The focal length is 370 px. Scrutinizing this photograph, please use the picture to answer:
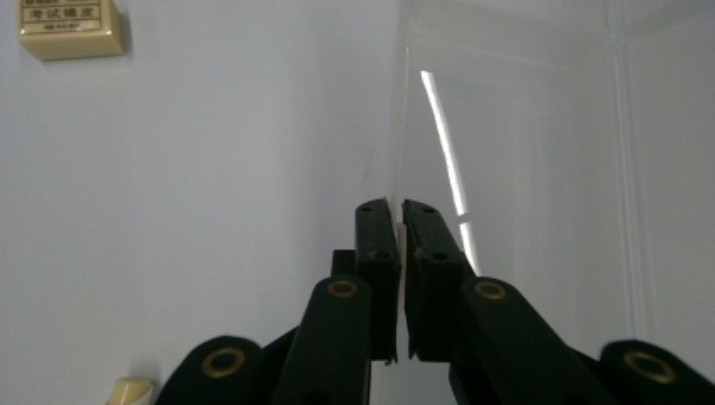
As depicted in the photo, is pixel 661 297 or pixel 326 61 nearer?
pixel 661 297

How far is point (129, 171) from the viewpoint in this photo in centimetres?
14.6

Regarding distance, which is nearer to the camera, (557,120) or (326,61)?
(557,120)

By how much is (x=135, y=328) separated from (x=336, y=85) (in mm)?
129

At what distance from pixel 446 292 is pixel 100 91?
0.165 meters

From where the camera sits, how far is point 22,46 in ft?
0.501

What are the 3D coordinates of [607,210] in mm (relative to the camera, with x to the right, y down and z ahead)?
(83, 3, 120)

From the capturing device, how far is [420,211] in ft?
0.258

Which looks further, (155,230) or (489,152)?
(155,230)

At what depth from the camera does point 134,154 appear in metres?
0.148

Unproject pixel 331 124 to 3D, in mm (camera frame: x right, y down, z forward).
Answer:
(-12, -35, 166)

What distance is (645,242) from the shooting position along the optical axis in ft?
0.389

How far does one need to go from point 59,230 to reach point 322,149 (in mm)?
106

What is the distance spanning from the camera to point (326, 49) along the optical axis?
6.93 inches

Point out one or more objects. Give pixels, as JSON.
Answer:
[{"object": "thin wall", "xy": [400, 181]}]

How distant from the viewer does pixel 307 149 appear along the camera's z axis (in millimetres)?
161

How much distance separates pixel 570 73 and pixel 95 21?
0.185m

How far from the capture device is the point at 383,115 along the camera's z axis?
171 millimetres
